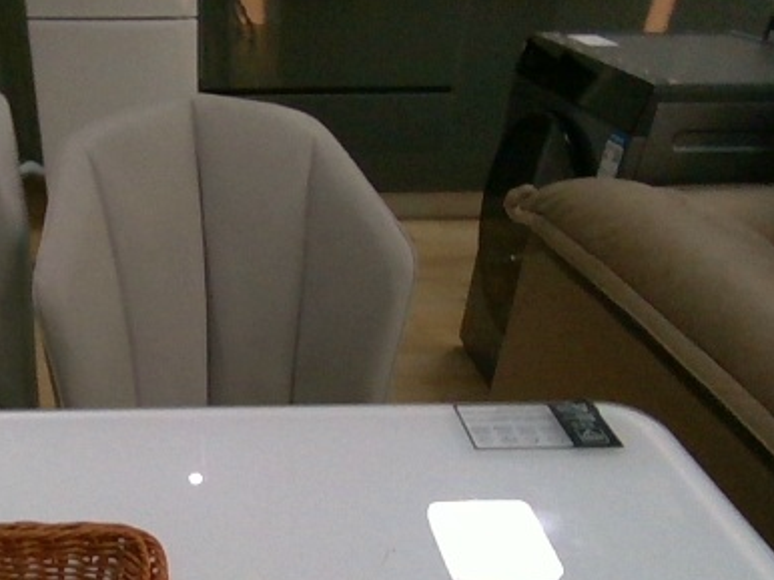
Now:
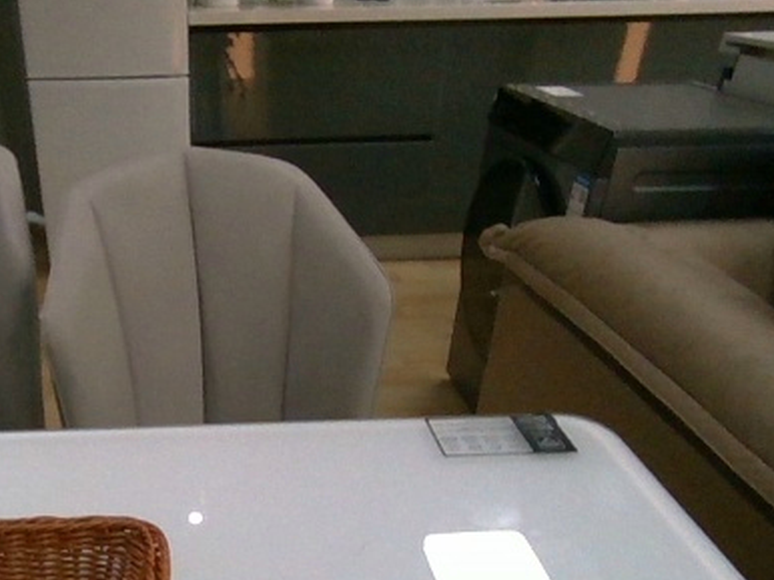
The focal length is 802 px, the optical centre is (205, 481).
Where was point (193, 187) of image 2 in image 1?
[201, 138]
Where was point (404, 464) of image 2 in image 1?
[429, 456]
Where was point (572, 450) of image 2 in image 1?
[617, 445]
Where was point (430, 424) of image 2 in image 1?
[458, 411]
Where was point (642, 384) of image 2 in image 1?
[680, 363]
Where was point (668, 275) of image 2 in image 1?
[713, 245]
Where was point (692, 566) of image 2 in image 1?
out of view
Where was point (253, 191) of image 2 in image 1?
[268, 144]
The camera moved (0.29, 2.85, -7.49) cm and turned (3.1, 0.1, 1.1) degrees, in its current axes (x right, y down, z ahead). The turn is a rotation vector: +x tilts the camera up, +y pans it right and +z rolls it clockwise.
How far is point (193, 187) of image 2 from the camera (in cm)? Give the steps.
Same point in image 1: (201, 138)
Lens distortion: small
Corrected for the turn = (201, 138) rotated by (-3.1, -0.1, -1.1) degrees = (194, 188)
Parallax in x = 194 − 193 = 1 px, too small to triangulate
Depth by eye ≈ 99.4 cm
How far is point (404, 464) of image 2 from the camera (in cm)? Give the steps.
Same point in image 1: (429, 456)
Lens distortion: small
Corrected for the turn = (429, 456) rotated by (-3.1, -0.1, -1.1) degrees = (427, 495)
Parallax in y = 495 − 464 = 31 px
Pixels from centre = 495 − 481 = 14 px
Depth = (focal length × move down − pixels from centre × move ahead) ÷ parallax = (802 × 2.85 − 14 × (-7.49)) ÷ 31 = (2285.7 − (-104.86)) ÷ 31 = 2390.56 ÷ 31 = 77.1 cm
